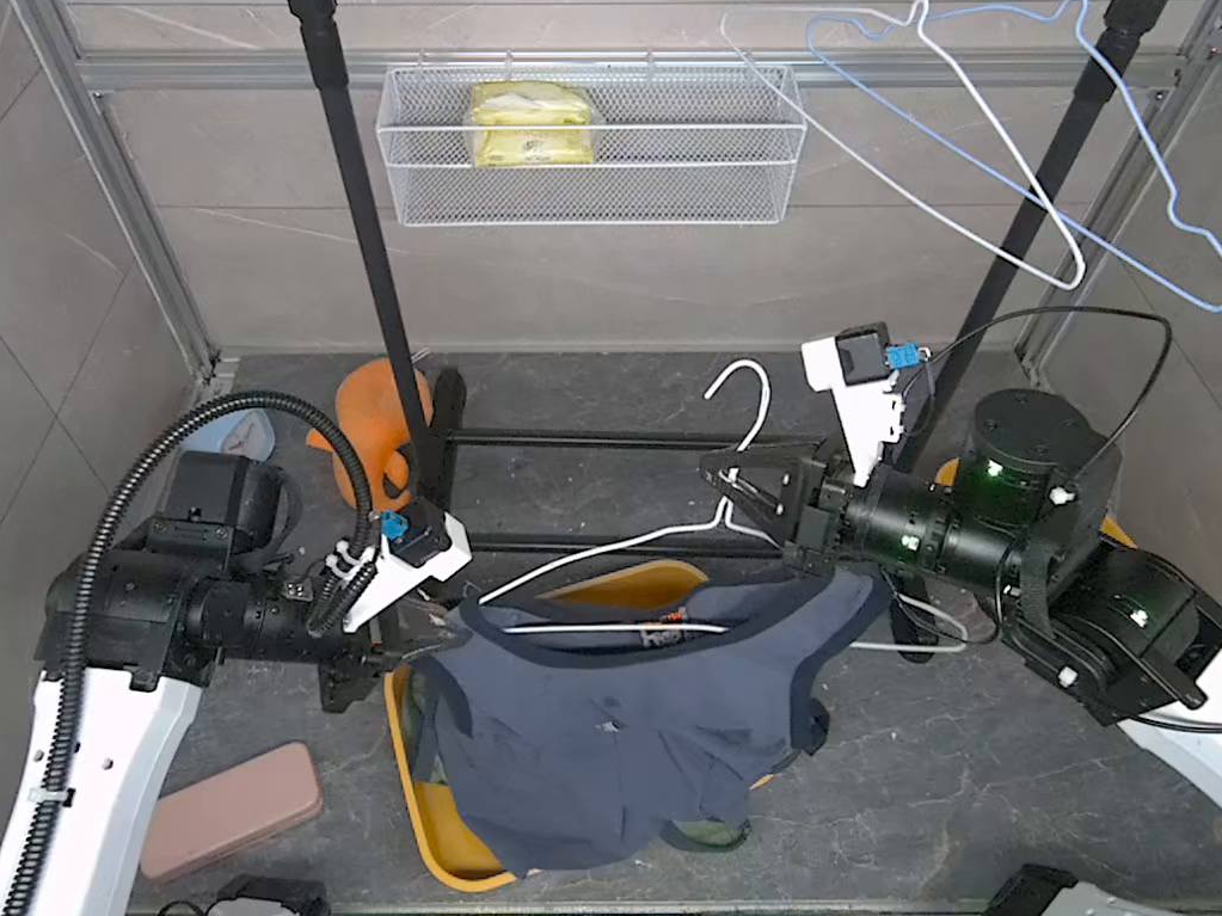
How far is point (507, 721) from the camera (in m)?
0.691
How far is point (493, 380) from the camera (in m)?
1.209
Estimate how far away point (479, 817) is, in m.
0.793
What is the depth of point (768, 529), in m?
0.557
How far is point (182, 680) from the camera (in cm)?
44.3
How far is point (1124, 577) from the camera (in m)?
0.462
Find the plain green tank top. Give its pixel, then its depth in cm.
(711, 831), 76.5 cm
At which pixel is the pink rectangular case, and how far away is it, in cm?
(190, 823), 83.9 cm
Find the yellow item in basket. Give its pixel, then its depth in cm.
(516, 124), 88.7 cm
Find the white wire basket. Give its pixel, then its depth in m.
(508, 143), 0.879 m
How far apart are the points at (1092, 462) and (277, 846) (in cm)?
76.7
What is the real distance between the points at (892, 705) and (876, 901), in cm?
18.9
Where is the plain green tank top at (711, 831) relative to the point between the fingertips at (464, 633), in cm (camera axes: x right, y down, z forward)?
20.1, 20.5, 12.9
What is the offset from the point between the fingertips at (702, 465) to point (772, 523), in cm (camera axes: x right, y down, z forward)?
4.0, 3.6, -2.9
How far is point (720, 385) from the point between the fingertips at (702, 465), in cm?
6.4
